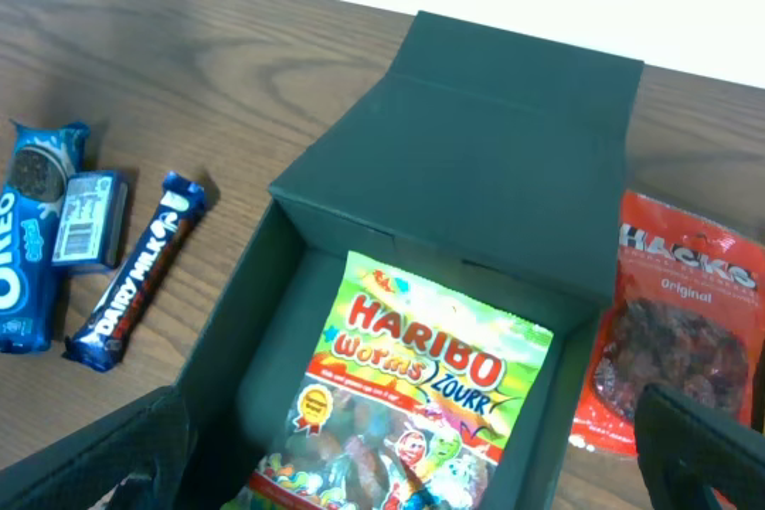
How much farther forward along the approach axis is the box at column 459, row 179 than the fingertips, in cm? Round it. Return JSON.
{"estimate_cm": 22}
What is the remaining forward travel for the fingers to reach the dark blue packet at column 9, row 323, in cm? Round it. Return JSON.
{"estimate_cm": 19}
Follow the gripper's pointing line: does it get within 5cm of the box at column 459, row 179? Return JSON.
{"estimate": true}
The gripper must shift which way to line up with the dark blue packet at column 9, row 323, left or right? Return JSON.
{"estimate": "left"}
